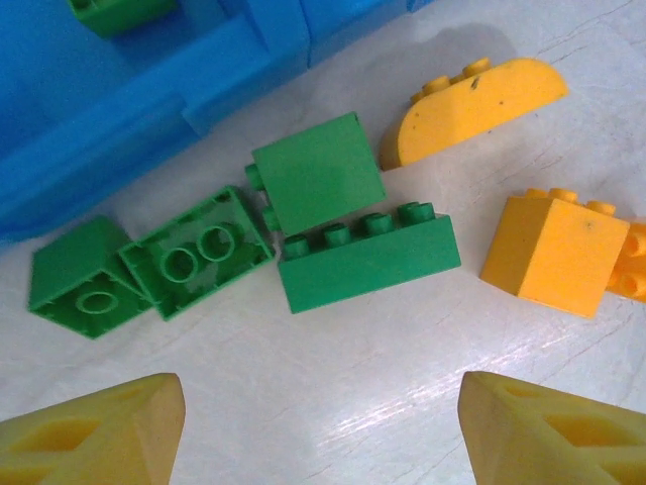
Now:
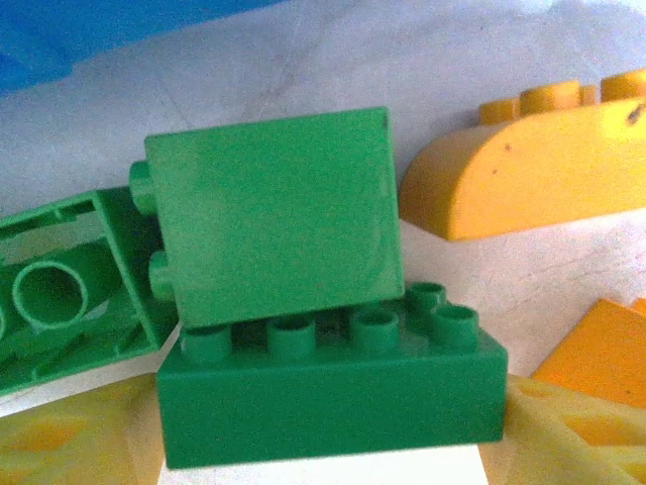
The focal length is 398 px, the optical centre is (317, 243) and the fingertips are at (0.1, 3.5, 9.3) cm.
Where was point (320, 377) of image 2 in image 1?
[356, 247]
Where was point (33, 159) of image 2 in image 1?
[181, 186]
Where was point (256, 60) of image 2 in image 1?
[286, 106]
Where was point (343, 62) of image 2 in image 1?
[331, 94]
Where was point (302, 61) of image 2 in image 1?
[309, 100]
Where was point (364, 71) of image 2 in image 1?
[343, 96]
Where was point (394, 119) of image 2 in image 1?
[362, 116]
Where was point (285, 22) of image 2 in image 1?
[296, 85]
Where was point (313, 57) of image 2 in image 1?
[314, 97]
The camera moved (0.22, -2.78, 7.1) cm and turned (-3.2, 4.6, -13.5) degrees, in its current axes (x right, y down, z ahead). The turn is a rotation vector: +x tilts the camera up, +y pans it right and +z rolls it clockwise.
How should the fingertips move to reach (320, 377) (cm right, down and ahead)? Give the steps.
In image 1: (356, 247)
Lens distortion: small
Corrected for the turn = (356, 247) rotated by (3.2, -4.6, 13.5) degrees = (325, 230)
Parallax in y = 230 − 377 = -147 px
Pixels from centre = 230 − 243 = -13 px
Depth = (focal length × move down − pixels from centre × move ahead) ÷ parallax = (398 × (-2.78) − (-13) × 7.1) ÷ (-147) = (-1106.44 − (-92.3)) ÷ (-147) = -1014.14 ÷ (-147) = 6.9 cm
Right of the camera = (x − centre x) × depth ÷ focal length = (320 − 317) × 6.9 ÷ 398 = 0.1 cm
Down from the camera = (y − centre y) × depth ÷ focal length = (377 − 243) × 6.9 ÷ 398 = 2.3 cm
From the fingertips = (right, down, depth) − fingertips = (0.1, 2.3, 6.9) − (0.1, 3.5, 9.3) = (0.0, -1.2, -2.4) cm
If I closed now, would that point be between the fingertips? no
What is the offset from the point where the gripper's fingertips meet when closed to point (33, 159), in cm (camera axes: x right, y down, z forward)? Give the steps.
In image 1: (181, 186)
Lens distortion: small
Corrected for the turn = (181, 186) rotated by (3.2, -4.6, 13.5) degrees = (163, 126)
Parallax in x = 163 − 33 = 130 px
Pixels from centre = 163 − 317 = -154 px
Depth = (focal length × move right − pixels from centre × move ahead) ÷ parallax = (398 × 0.22 − (-154) × 7.1) ÷ 130 = (87.56 − (-1093.4)) ÷ 130 = 1180.96 ÷ 130 = 9.1 cm
Right of the camera = (x − centre x) × depth ÷ focal length = (33 − 317) × 9.1 ÷ 398 = -6.5 cm
Down from the camera = (y − centre y) × depth ÷ focal length = (159 − 243) × 9.1 ÷ 398 = -1.9 cm
From the fingertips = (right, down, depth) − fingertips = (-6.5, -1.9, 9.1) − (0.1, 3.5, 9.3) = (-6.6, -5.4, -0.2) cm
If I closed now, would that point be between the fingertips? no
